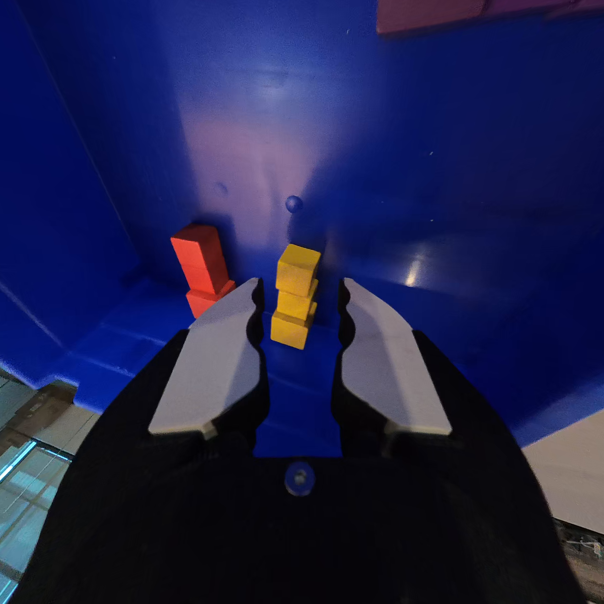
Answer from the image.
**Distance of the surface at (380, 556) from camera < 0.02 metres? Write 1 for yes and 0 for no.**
0

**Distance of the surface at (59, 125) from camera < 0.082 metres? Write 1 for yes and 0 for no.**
0

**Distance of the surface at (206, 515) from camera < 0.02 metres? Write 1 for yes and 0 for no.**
0

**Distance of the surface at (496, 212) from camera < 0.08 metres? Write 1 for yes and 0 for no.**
0

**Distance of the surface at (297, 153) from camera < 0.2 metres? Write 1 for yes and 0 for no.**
1

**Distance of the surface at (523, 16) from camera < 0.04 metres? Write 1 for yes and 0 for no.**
0

